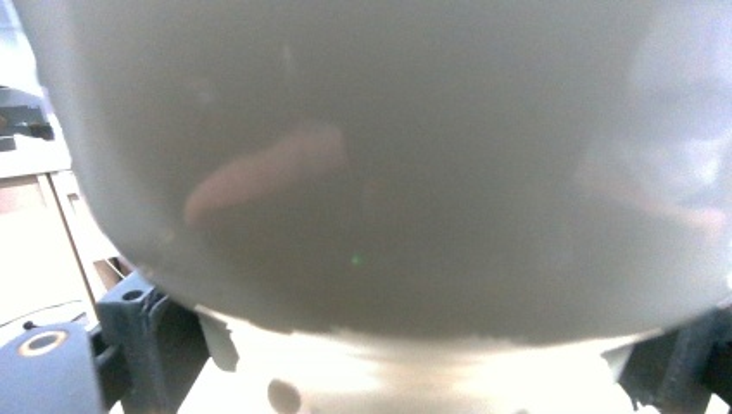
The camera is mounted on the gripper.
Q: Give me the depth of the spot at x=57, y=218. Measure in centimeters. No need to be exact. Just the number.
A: 131
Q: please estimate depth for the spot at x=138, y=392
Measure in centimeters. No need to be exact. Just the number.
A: 7
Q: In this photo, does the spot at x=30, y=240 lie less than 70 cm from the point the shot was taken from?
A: Nope.
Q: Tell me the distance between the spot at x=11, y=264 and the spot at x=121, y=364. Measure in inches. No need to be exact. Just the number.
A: 67
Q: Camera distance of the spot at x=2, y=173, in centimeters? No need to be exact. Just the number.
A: 121
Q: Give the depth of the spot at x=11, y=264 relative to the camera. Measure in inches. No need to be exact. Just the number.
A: 51
